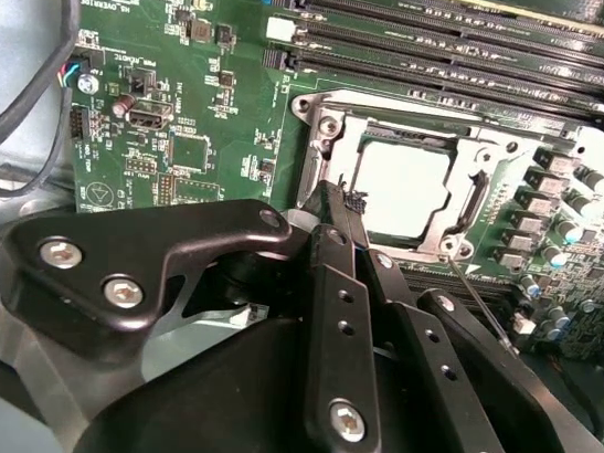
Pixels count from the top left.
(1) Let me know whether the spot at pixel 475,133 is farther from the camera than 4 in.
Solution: Yes.
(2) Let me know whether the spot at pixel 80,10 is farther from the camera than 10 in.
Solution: No.
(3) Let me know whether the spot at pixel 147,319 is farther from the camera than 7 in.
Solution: No.
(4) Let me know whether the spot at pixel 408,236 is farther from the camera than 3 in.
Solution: Yes.
